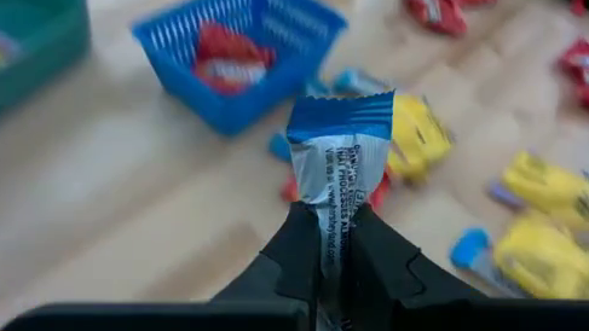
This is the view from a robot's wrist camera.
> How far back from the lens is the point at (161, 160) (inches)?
11.8 in
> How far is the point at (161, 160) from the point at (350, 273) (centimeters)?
24.7 cm
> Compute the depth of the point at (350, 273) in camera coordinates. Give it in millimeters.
82 mm
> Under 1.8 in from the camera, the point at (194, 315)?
yep
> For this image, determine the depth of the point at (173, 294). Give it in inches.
9.7 in
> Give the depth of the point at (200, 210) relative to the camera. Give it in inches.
11.0 in
